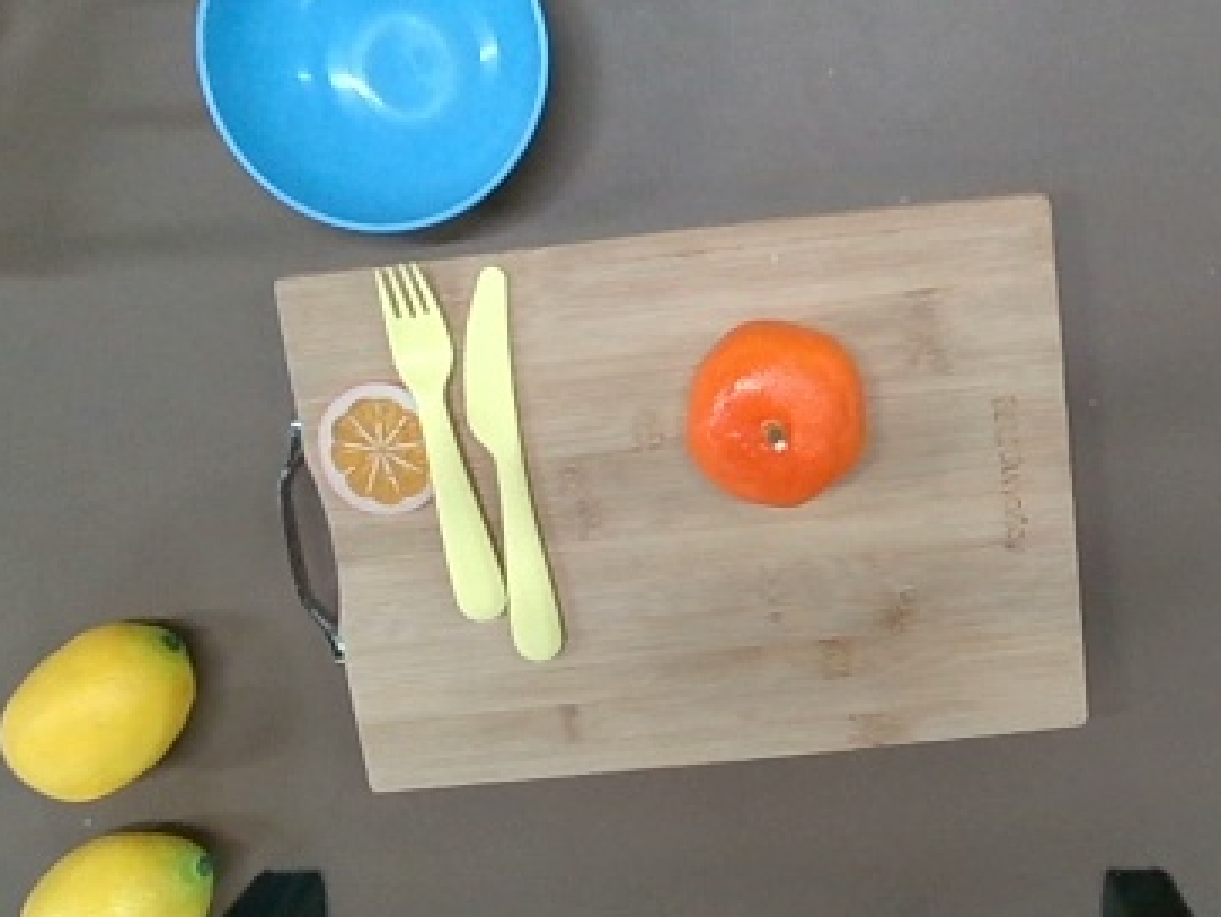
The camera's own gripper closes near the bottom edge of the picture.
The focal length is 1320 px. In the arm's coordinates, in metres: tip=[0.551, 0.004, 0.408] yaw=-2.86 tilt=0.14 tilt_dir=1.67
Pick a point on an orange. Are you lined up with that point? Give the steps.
Orange: at (776, 417)
Spot straight below the gripper: (798, 365)
Error right in the image ≈ -0.009 m
Error up in the image ≈ -0.019 m
Image right, in the arm's axes = (cos(yaw), sin(yaw)) = (cos(-2.86), sin(-2.86)) = (-0.961, -0.278)
Image up, in the arm's axes = (-sin(yaw), cos(yaw)) = (0.278, -0.961)
Move = error right × image right + error up × image up = -0.009 × (-0.961, -0.278) + (-0.019) × (0.278, -0.961) = (0.003, 0.021) m
Goal = tip + move = (0.551, 0.004) + (0.003, 0.021) = (0.554, 0.025) m
Length of the move = √(0.003² + 0.021²) = 0.021 m
Lined up (within 0.02 m)? 0.021 ≥ 0.02, so no
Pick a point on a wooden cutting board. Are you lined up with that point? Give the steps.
Wooden cutting board: at (691, 661)
Spot straight below the gripper: (798, 365)
Error right in the image ≈ -0.052 m
Error up in the image ≈ -0.142 m
Image right, in the arm's axes = (cos(yaw), sin(yaw)) = (cos(-2.86), sin(-2.86)) = (-0.961, -0.278)
Image up, in the arm's axes = (-sin(yaw), cos(yaw)) = (0.278, -0.961)
Move = error right × image right + error up × image up = -0.052 × (-0.961, -0.278) + (-0.142) × (0.278, -0.961) = (0.010, 0.151) m
Goal = tip + move = (0.551, 0.004) + (0.010, 0.151) = (0.561, 0.155) m
Length of the move = √(0.010² + 0.151²) = 0.151 m
Lined up (within 0.02 m)? 0.151 ≥ 0.02, so no
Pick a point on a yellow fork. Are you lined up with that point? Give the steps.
Yellow fork: at (441, 438)
Spot straight below the gripper: (798, 365)
Error right in the image ≈ -0.155 m
Error up in the image ≈ -0.039 m
Image right, in the arm's axes = (cos(yaw), sin(yaw)) = (cos(-2.86), sin(-2.86)) = (-0.961, -0.278)
Image up, in the arm's axes = (-sin(yaw), cos(yaw)) = (0.278, -0.961)
Move = error right × image right + error up × image up = -0.155 × (-0.961, -0.278) + (-0.039) × (0.278, -0.961) = (0.138, 0.081) m
Goal = tip + move = (0.551, 0.004) + (0.138, 0.081) = (0.689, 0.085) m
Length of the move = √(0.138² + 0.081²) = 0.160 m
Lined up (within 0.02 m)? 0.160 ≥ 0.02, so no
